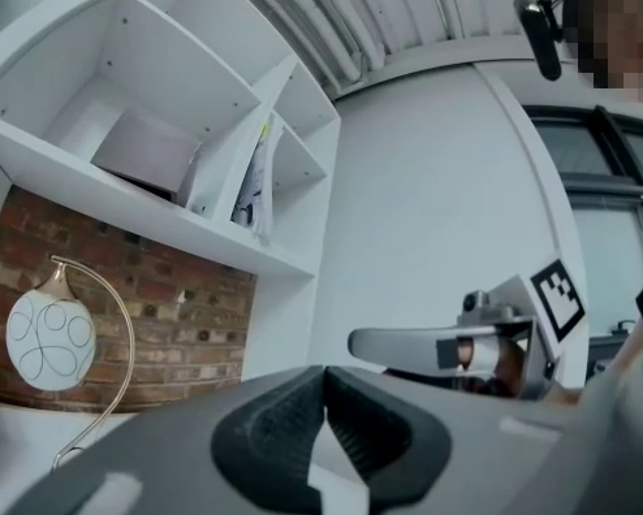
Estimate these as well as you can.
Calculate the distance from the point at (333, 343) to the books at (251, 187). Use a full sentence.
The books at (251, 187) lies at a distance from the point at (333, 343) of about 658 millimetres.

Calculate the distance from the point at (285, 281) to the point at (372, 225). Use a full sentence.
The point at (372, 225) lies at a distance from the point at (285, 281) of about 479 millimetres.

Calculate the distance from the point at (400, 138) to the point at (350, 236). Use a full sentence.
The point at (350, 236) lies at a distance from the point at (400, 138) of about 608 millimetres.

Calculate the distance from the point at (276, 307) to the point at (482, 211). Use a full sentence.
The point at (482, 211) lies at a distance from the point at (276, 307) of about 813 millimetres.

